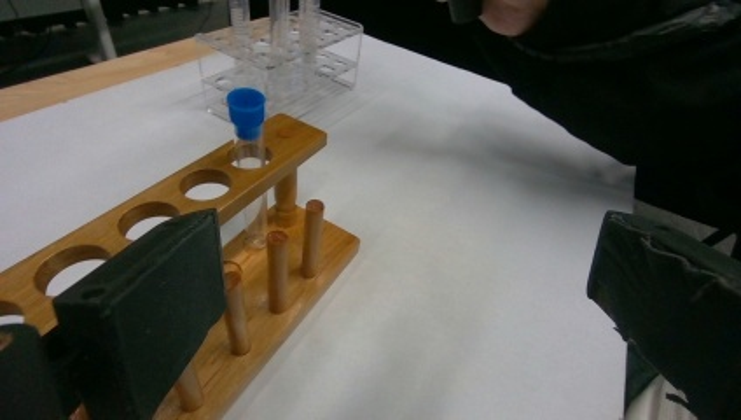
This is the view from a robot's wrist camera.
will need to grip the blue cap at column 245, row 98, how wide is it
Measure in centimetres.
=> 1.5
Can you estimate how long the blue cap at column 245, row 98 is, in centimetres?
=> 2.2
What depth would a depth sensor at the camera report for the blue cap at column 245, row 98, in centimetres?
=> 16.8
